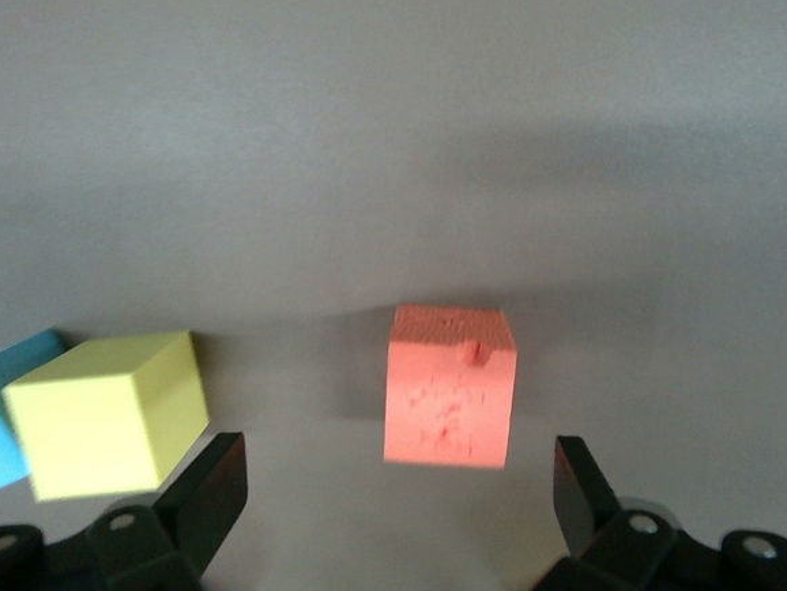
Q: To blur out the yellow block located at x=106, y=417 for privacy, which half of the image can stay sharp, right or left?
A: right
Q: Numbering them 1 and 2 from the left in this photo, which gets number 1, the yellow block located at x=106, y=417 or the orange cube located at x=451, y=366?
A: the yellow block
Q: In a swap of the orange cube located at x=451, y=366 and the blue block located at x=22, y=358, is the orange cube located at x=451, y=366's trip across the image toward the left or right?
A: left
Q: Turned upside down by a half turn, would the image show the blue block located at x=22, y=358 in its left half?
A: no
